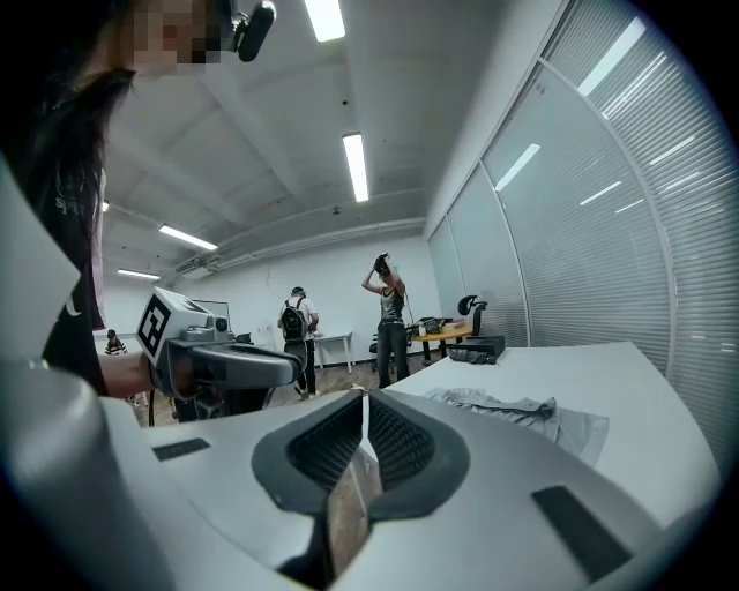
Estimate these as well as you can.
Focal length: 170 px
If I'm looking through this camera, how far away is the point at x=473, y=410? (in cm) Number only.
Answer: 41
The point at x=425, y=307 and the point at x=508, y=170: which one is nearer to the camera?
Answer: point at x=508, y=170
Can you tell if the point at x=495, y=259 is closer to the camera than the point at x=245, y=188?
Answer: Yes.
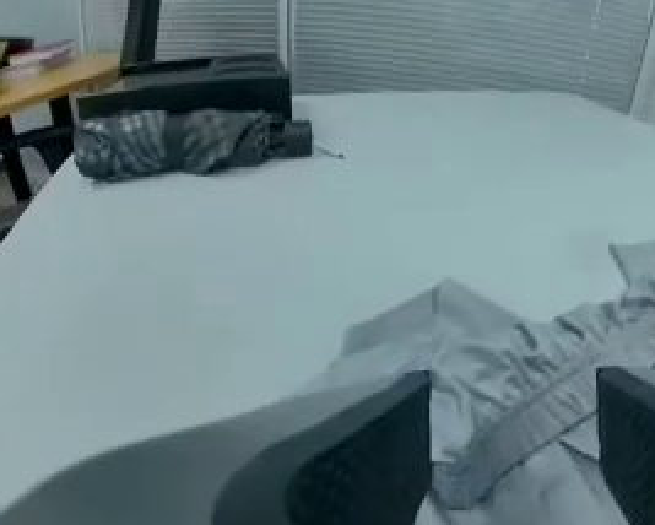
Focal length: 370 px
If I'm looking through this camera, how far away is the point at x=376, y=332? (in cm) Number only.
Answer: 22
The point at x=450, y=180 and the point at x=651, y=138: which one is nearer to the camera?
Answer: point at x=450, y=180
Can you tell if the point at x=482, y=484 is closer to the camera than the point at x=195, y=305?
Answer: Yes.
